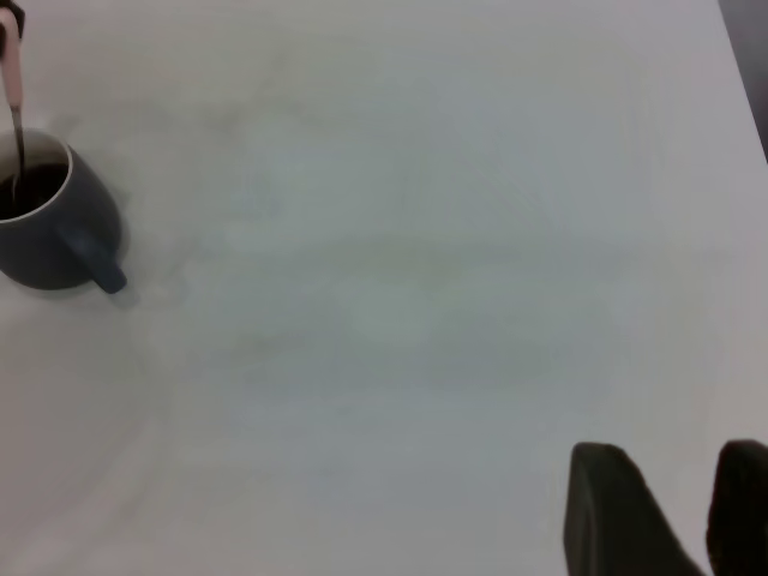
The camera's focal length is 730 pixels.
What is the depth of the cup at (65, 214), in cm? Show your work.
True span ≈ 10.3 cm
Edges: (61, 288), (69, 147)
Apparent span = sqrt((69 - 61)^2 + (288 - 147)^2) = 141 px
Depth = focal length * true span / apparent span = 730 * 10.3 / 141 = 53.3 cm
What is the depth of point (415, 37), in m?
0.663
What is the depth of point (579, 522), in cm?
9.8
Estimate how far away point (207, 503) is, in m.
0.464
